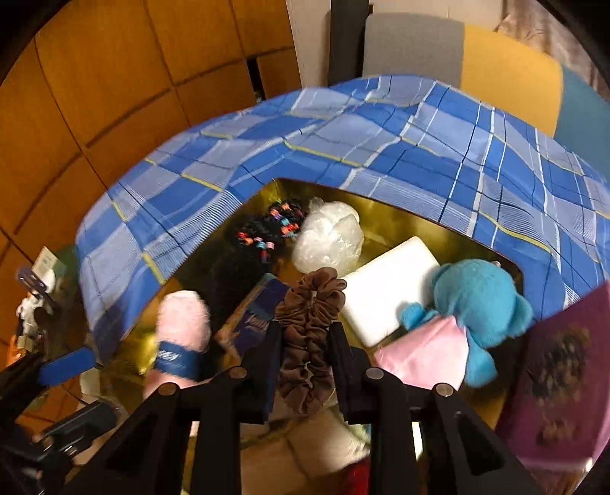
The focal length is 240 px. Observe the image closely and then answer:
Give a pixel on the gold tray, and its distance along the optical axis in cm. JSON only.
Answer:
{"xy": [385, 223], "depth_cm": 21.6}

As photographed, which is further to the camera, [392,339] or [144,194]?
[144,194]

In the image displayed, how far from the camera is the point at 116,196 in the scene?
45.7cm

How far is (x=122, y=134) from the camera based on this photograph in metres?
0.52

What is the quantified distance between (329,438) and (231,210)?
280 mm

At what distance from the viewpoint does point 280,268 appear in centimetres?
23.1

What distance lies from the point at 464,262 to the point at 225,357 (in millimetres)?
209

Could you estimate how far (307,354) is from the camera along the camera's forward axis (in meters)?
0.11

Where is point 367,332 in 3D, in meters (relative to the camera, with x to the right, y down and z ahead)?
(0.047, 0.049, 0.164)

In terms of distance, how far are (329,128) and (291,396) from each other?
45.1 centimetres

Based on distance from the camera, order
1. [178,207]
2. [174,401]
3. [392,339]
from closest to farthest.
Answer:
[174,401]
[392,339]
[178,207]

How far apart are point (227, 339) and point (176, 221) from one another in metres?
0.23

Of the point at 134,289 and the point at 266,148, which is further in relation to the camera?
the point at 266,148

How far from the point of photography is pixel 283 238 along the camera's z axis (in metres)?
0.24

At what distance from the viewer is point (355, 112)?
1.373 feet

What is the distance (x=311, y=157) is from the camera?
355mm

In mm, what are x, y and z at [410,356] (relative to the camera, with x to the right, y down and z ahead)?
(70, 59, 134)

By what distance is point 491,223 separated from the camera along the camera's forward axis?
0.754 ft
